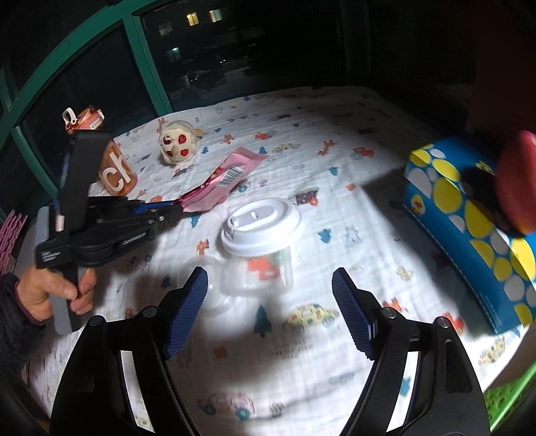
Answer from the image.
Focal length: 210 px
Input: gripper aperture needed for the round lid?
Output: 84 mm
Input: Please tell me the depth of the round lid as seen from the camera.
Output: 196 mm
